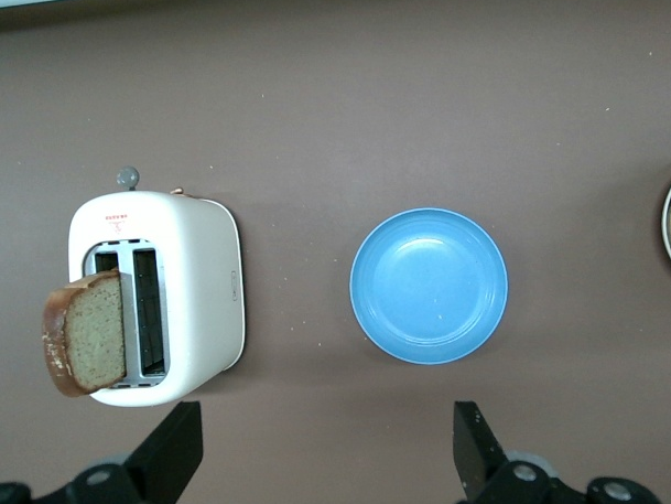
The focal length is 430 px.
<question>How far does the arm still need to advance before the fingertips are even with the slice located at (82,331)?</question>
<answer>Still 0.213 m.</answer>
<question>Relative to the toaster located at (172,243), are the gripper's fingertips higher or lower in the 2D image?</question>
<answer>In the 2D image, the gripper's fingertips appear lower than the toaster located at (172,243).</answer>
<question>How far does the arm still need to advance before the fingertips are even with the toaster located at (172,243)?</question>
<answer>Still 0.270 m.</answer>
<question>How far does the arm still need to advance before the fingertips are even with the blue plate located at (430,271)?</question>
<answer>Still 0.393 m.</answer>
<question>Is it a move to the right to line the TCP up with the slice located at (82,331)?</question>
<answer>No.</answer>
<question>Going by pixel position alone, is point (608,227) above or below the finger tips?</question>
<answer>Point (608,227) appears above the finger tips in the photo.</answer>
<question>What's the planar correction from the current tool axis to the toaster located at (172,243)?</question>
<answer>It's 0.176 m left and 0.044 m up in the gripper's frame.</answer>
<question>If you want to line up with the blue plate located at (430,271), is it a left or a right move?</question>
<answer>Confirmed: right.</answer>
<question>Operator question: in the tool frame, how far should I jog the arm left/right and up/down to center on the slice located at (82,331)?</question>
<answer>To line the gripper up with the slice located at (82,331) in its own frame, it should move 0.236 m left and 0.031 m down.</answer>
